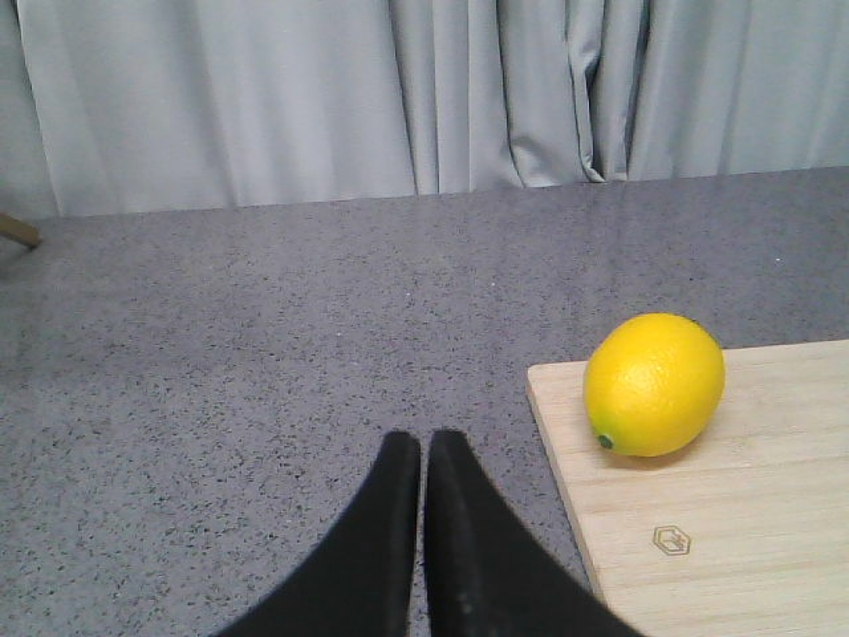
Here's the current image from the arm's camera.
How far am I from the lemon, measured at the fingertips? [centimetres] Return JSON.
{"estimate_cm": 24.2}
